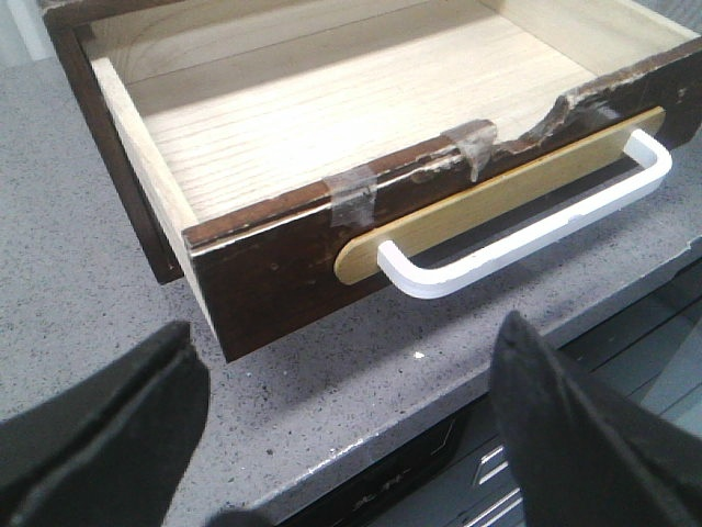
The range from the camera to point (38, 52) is 683 millimeters.
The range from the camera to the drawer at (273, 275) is 216 millimeters.
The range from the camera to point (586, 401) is 80 millimeters.
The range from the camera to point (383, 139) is 332 millimeters.
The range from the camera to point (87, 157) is 530 millimeters.
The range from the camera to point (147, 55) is 368 millimeters.
